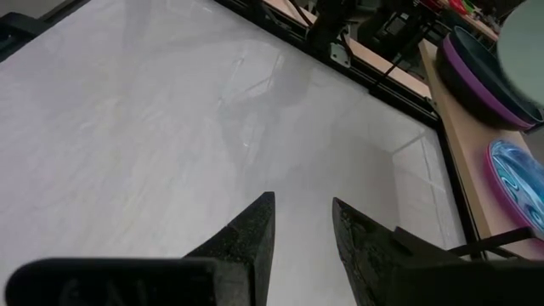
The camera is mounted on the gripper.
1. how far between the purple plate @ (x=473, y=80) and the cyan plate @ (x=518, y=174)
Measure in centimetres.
Approx. 13.6 centimetres
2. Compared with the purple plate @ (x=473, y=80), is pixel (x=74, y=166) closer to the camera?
Yes
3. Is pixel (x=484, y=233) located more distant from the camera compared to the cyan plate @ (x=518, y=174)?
No
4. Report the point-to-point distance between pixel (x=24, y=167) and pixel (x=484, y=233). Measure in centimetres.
Approx. 44.2 centimetres
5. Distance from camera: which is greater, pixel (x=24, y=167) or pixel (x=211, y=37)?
Pixel (x=211, y=37)
